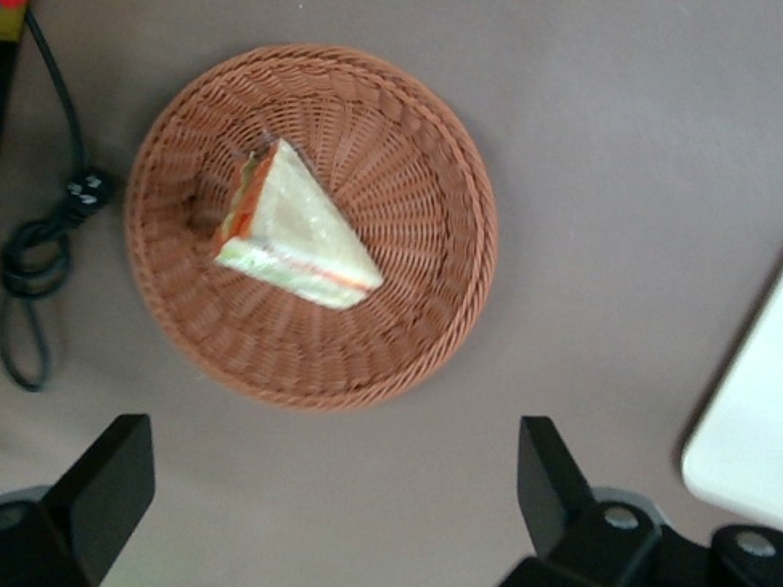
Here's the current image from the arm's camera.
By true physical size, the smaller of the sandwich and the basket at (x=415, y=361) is the sandwich.
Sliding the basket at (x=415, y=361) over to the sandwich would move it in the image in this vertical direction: up.
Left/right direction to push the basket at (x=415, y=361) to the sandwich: left.
